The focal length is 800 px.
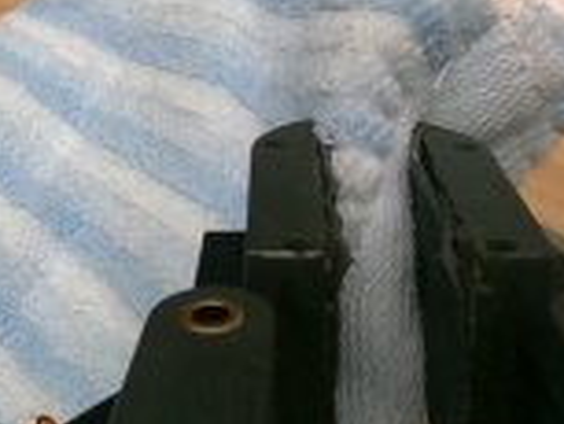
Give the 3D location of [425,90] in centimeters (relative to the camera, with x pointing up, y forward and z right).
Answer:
(1.8, 11.8, 2.1)

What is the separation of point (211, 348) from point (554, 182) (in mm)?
263

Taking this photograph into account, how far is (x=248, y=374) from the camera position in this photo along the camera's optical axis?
2.54 inches

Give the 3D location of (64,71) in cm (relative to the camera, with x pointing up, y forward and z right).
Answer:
(2.8, 15.6, -4.3)

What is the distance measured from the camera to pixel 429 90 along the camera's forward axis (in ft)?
0.39

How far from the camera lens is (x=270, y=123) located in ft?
0.41

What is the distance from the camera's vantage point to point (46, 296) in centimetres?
12.0

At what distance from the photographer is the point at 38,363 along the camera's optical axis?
113 mm

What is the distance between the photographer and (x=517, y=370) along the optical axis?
0.08 m

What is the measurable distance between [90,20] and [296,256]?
10.6 centimetres

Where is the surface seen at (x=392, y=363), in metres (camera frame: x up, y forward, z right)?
(-0.017, 0.092, 0.012)

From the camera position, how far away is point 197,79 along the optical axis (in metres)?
0.14

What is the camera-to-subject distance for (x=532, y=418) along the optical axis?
0.08 metres

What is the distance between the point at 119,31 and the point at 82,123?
27mm

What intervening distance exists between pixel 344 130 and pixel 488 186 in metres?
0.03

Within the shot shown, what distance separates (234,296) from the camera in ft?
0.24

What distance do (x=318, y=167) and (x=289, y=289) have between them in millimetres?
20
